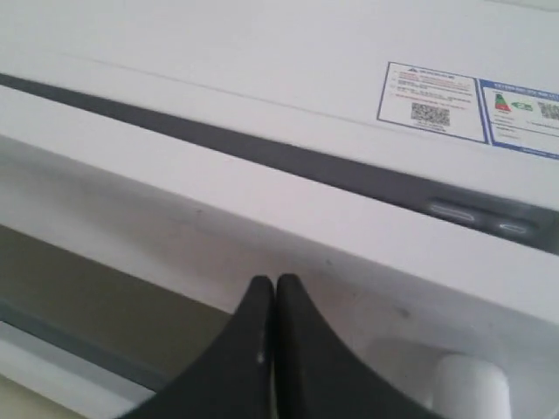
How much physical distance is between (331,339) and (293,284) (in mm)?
27

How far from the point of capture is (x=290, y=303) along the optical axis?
9.8cm

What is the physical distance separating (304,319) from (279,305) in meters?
0.01

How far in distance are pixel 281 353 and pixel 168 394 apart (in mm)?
34

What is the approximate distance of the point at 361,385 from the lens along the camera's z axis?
0.07 meters

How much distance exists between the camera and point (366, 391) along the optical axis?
66 mm

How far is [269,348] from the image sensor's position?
0.288ft

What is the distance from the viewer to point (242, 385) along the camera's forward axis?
68 mm

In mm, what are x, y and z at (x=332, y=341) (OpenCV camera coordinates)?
(10, 29, 83)

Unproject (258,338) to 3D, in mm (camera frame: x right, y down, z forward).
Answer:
(-4, 28, 84)

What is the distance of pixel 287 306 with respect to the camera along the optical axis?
0.319 ft

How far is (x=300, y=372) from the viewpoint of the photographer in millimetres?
72

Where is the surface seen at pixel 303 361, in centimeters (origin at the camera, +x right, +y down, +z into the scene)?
(0.4, 3.0, 7.6)

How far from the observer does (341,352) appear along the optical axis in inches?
3.11

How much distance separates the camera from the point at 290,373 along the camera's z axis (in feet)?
0.26
